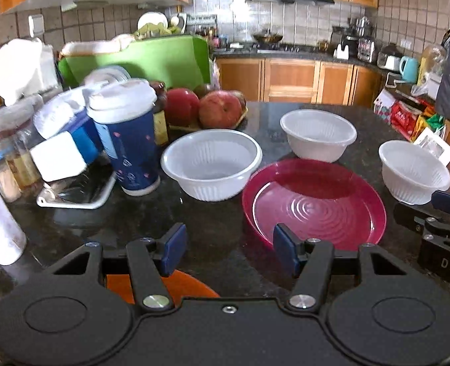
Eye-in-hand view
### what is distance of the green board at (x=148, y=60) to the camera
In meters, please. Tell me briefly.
Depth: 0.524 m.

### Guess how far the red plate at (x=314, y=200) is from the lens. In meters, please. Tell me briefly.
About 0.312 m from the camera.

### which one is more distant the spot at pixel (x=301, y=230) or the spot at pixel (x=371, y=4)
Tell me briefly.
I'd go with the spot at pixel (x=371, y=4).

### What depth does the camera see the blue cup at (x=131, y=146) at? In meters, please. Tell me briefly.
It's about 0.281 m away.

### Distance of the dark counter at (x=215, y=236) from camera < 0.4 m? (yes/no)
Yes.

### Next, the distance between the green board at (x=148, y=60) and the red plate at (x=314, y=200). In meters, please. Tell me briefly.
roughly 0.487 m

